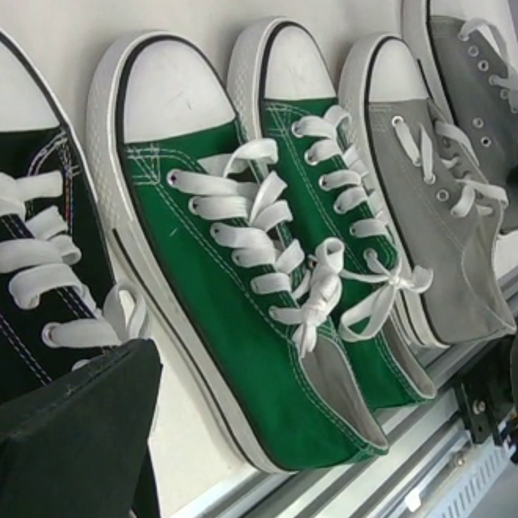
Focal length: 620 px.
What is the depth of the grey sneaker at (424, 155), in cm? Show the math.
Actual span ≈ 24.2 cm
Edge pixels: (392, 37), (476, 340)
Apparent span = √((476 - 392)² + (340 - 37)²) = 314 px
Distance from the camera = focal length × actual span / apparent span = 620 × 24.2 / 314 = 47.8 cm
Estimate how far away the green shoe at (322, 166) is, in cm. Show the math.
Actual span ≈ 25.3 cm
Edge pixels: (258, 22), (426, 399)
Apparent span = √((426 - 258)² + (399 - 22)²) = 413 px
Distance from the camera = focal length × actual span / apparent span = 620 × 25.3 / 413 = 38.0 cm
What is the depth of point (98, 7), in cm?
32.0
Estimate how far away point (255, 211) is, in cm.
31.0
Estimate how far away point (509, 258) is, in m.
0.677
